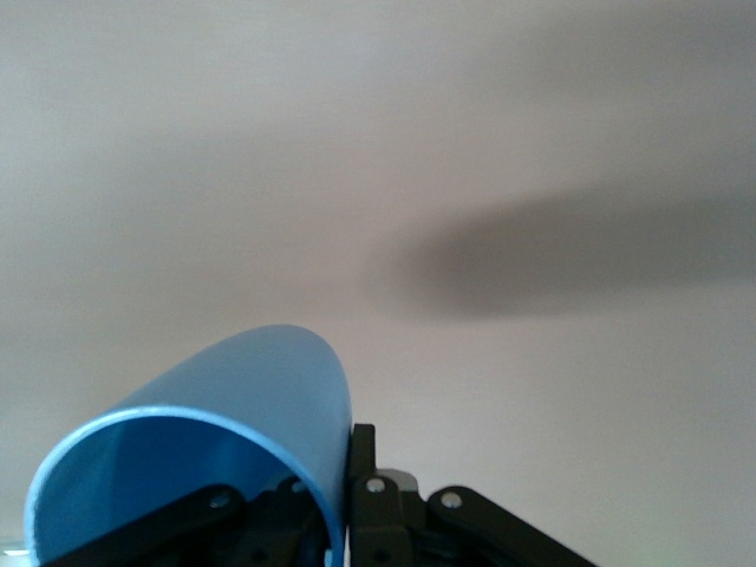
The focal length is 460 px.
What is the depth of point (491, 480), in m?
0.39
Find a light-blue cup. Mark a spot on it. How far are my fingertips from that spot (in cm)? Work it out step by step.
Where the fingertips would meet: pixel (350, 451), depth ≈ 16.4 cm
Light-blue cup: pixel (251, 414), depth ≈ 11.1 cm
Forward = object depth - fingertip depth = 11.1 - 16.4 = -5.3 cm
Right of the fingertips ≈ -2.1 cm
Down from the fingertips ≈ -2.8 cm
Straight-line distance = √(forward² + right² + down²) = √((-5.3)² + (-2.1)² + (-2.8)²) = 6.4 cm
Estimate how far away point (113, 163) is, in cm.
30.8
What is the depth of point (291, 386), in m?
0.14
